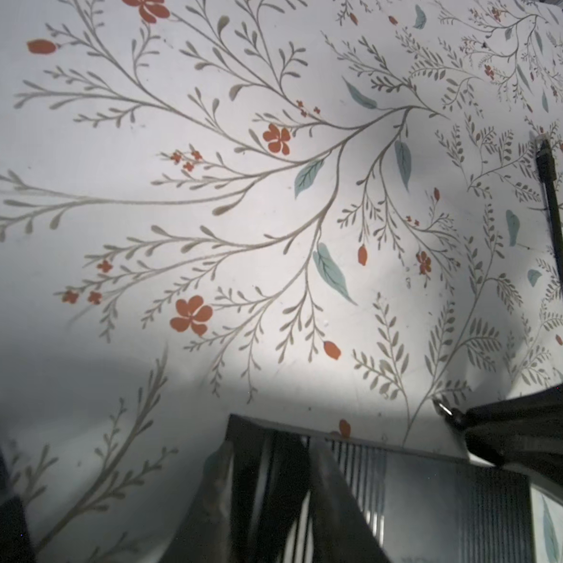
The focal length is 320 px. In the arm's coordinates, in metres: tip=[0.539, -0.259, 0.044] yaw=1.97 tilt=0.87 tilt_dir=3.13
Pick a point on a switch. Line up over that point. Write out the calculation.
Switch: at (422, 481)
Where the gripper would land: (268, 462)
Gap right in the picture ≈ 0.063 m
Gap up in the picture ≈ -0.011 m
Picture right, in the arm's axes = (cos(yaw), sin(yaw)) = (cos(1.97), sin(1.97)) = (-0.389, 0.921)
Picture up, in the arm's axes = (-sin(yaw), cos(yaw)) = (-0.921, -0.389)
Move = gap right · picture right + gap up · picture up = 0.063 · (-0.389, 0.921) + (-0.011) · (-0.921, -0.389) = (-0.014, 0.062) m
Goal = tip + move = (0.539, -0.259) + (-0.014, 0.062) = (0.525, -0.197) m
Length of the move = √((-0.014)² + 0.062²) = 0.064 m
Lined up already (within 0.02 m)? 0.064 ≥ 0.02, so no
